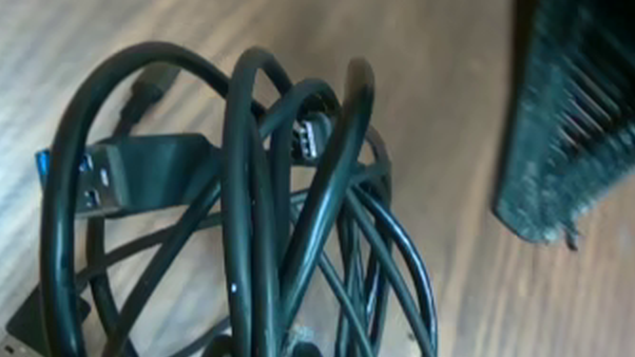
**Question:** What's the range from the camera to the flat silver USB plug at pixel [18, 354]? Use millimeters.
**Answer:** 183 mm or so.

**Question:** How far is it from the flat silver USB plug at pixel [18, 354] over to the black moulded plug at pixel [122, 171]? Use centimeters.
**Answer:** Straight line: 9.0 cm.

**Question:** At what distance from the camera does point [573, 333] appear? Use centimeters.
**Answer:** 29.7 cm.

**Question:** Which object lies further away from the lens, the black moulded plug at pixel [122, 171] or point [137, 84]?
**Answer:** Farther: point [137, 84]

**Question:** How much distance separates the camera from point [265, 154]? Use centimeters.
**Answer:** The depth is 9.9 cm.

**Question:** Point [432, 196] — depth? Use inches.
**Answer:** That's 10.8 in.

